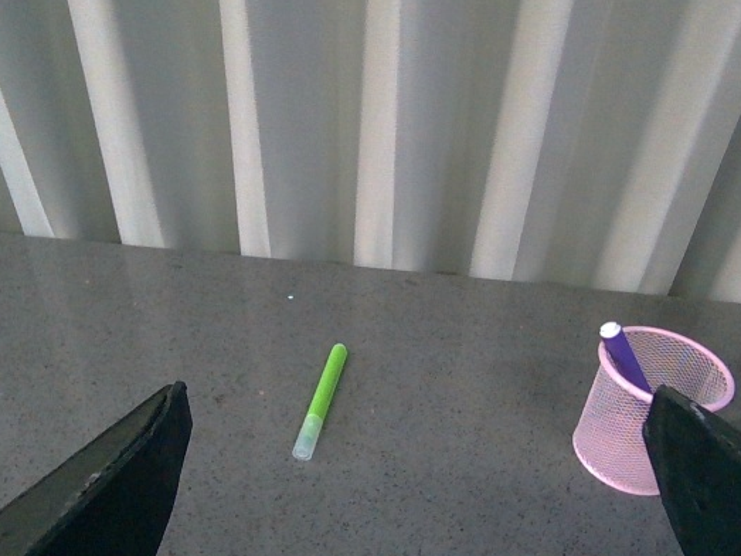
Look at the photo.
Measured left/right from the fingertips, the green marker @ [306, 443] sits five centimetres left.
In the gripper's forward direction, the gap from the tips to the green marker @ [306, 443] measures twenty-five centimetres.
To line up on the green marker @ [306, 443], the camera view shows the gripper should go down.
